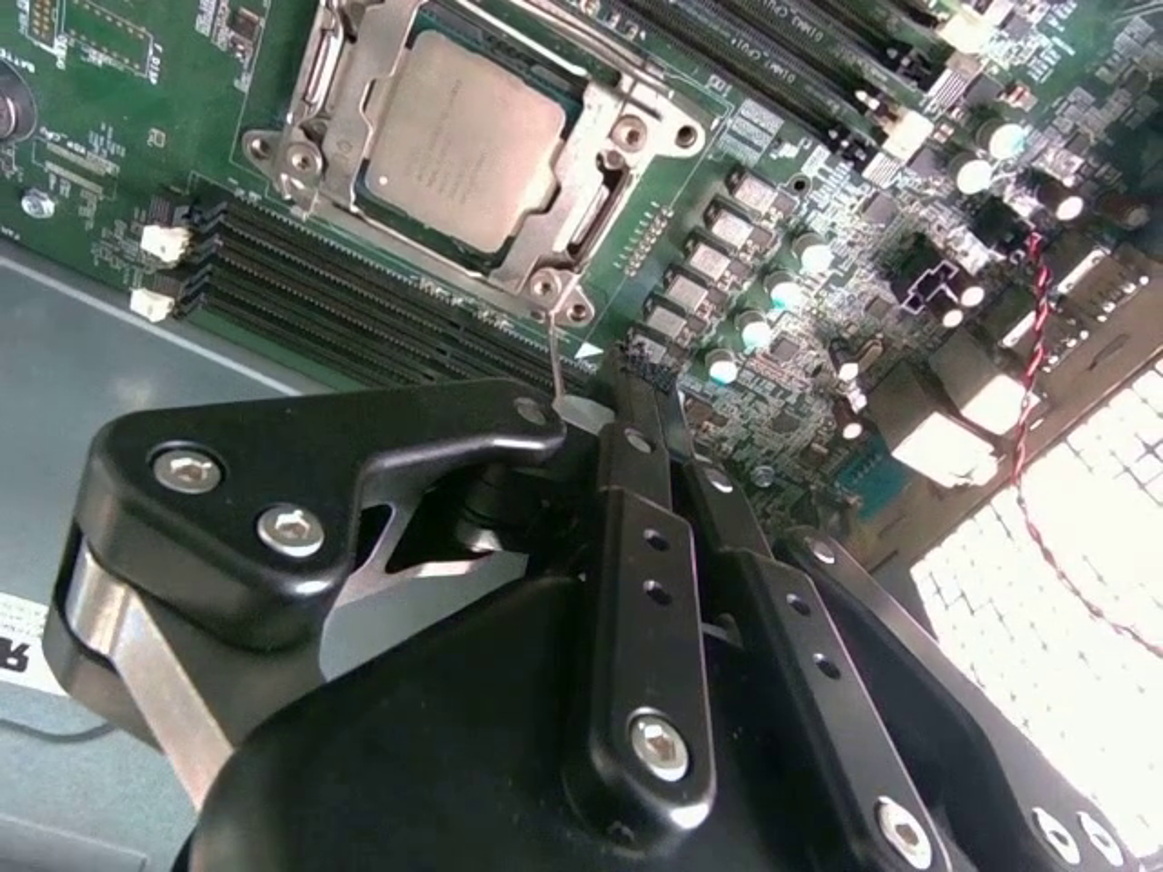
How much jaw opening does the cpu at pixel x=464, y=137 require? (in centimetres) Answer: Roughly 4.4 centimetres.
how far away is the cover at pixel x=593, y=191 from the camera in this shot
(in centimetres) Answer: That's 18.1 centimetres.
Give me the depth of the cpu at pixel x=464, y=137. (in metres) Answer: 0.174 metres, roughly.
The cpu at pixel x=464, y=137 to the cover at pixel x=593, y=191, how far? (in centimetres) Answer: Straight line: 3.4 centimetres.
